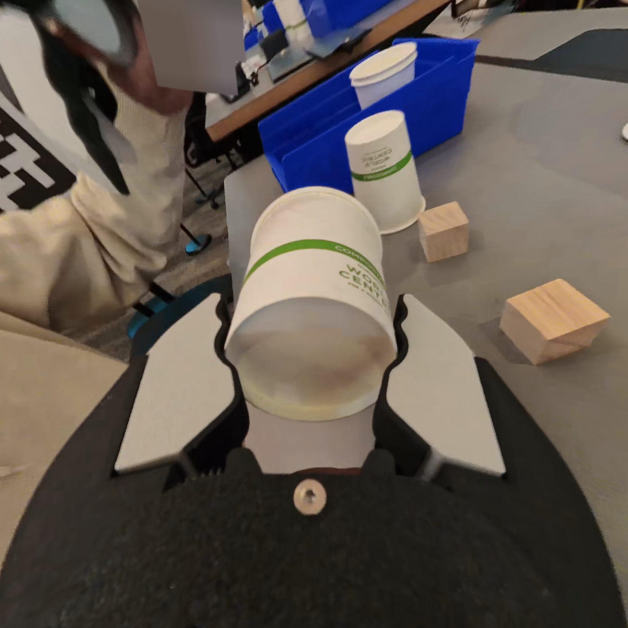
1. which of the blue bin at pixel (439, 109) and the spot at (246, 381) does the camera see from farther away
The blue bin at pixel (439, 109) sits farther back.
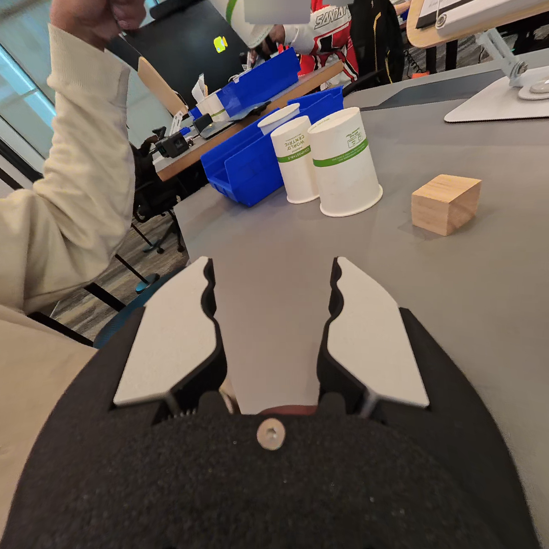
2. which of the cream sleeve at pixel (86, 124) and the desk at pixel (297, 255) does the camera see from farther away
The cream sleeve sits farther back.
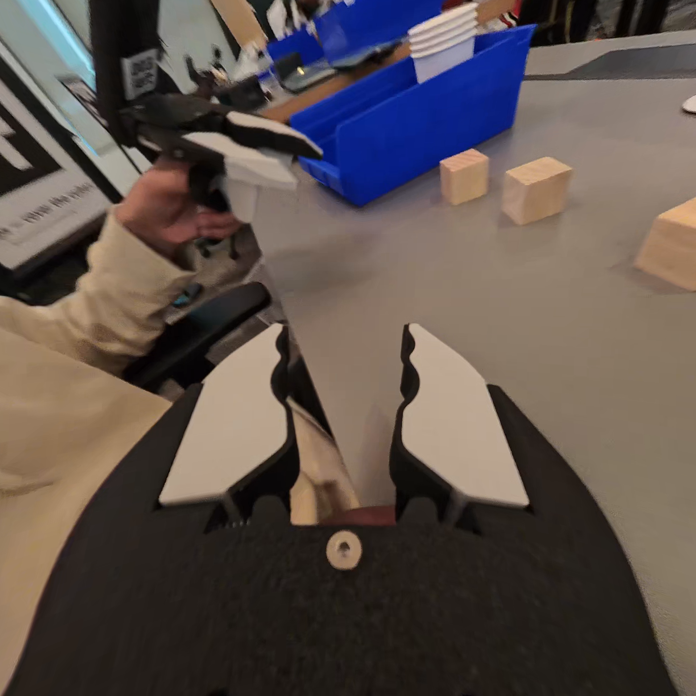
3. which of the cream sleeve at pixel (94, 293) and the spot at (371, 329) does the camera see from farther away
The cream sleeve at pixel (94, 293) sits farther back.
